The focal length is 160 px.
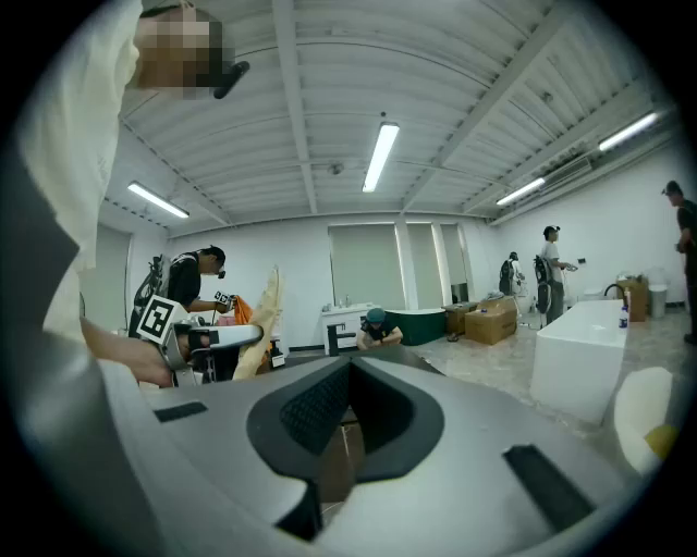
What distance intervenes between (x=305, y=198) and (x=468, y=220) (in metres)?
4.36

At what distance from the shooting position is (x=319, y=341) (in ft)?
10.52

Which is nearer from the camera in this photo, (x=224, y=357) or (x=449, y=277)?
(x=224, y=357)

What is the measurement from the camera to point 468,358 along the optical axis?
1829 mm

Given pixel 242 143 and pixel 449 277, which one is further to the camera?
pixel 449 277

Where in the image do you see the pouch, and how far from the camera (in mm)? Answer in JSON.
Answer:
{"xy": [264, 322], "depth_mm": 245}

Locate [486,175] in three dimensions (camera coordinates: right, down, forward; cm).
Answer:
(265.4, -190.1, 230.2)

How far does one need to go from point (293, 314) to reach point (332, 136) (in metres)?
3.12

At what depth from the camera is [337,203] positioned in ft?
10.91

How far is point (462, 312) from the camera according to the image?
2.70 m

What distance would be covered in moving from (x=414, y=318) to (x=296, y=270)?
2499mm

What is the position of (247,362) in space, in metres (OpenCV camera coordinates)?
(-0.155, 0.137, 0.211)

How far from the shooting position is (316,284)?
11.095ft

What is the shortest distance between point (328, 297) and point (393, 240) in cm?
201.1

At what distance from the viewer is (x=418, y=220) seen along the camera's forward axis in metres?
3.79

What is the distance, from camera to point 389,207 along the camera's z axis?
3.45 meters

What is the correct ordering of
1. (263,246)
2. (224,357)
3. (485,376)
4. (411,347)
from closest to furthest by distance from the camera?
(224,357) < (485,376) < (411,347) < (263,246)

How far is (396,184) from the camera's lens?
2.82 meters
